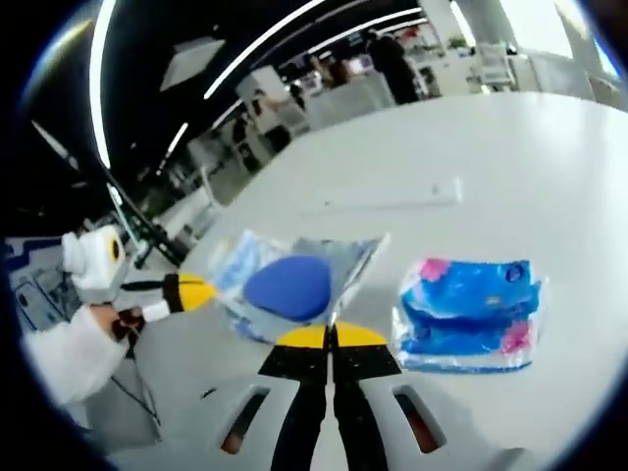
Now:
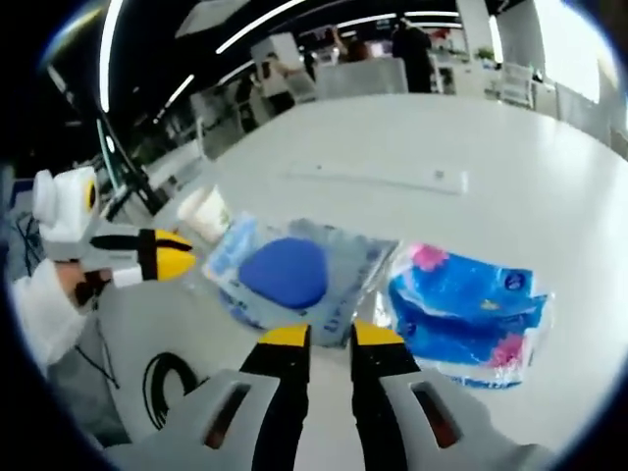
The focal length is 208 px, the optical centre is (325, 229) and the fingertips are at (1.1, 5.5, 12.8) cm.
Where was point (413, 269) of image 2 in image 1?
[421, 282]
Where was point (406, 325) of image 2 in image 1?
[423, 330]
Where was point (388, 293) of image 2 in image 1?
[402, 306]
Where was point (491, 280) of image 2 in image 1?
[493, 277]
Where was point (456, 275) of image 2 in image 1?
[460, 279]
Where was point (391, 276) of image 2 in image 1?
[402, 291]
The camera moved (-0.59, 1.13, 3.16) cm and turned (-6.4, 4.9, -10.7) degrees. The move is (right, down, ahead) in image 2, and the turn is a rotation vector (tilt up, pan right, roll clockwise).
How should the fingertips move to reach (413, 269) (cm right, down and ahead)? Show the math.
Same point in image 1: (421, 282)
Lens distortion: too large to triangulate
Depth by eye ≈ 15.9 cm
Right of the camera ≈ 7.3 cm
Down from the camera ≈ 3.3 cm
From the fingertips = (right, down, depth) - fingertips = (7.3, 3.3, 15.9) - (1.1, 5.5, 12.8) = (6.2, -2.2, 3.1) cm
Is that point where the fingertips would close? no
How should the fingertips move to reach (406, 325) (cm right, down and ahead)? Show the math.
Same point in image 1: (423, 330)
Lens distortion: too large to triangulate
Depth by eye ≈ 13.4 cm
Right of the camera ≈ 6.0 cm
Down from the camera ≈ 7.1 cm
From the fingertips = (right, down, depth) - fingertips = (6.0, 7.1, 13.4) - (1.1, 5.5, 12.8) = (4.9, 1.6, 0.6) cm
Is that point where the fingertips would close? maybe
